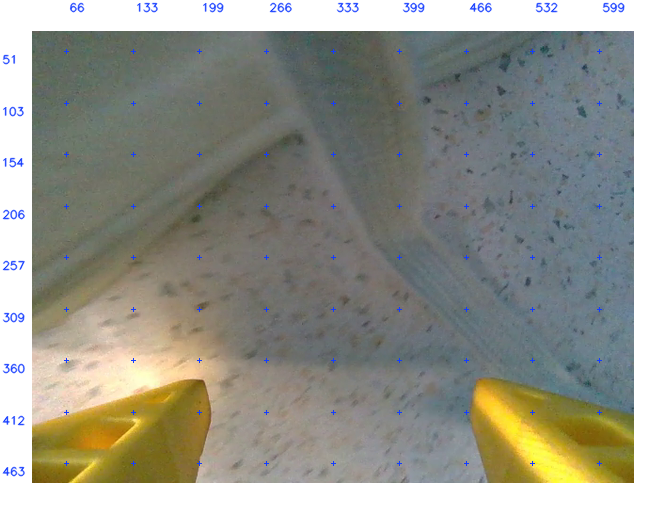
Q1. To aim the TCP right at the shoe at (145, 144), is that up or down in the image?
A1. up

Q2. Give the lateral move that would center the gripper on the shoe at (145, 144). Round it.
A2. 5 cm to the left

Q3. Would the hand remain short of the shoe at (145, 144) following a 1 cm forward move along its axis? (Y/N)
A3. Y

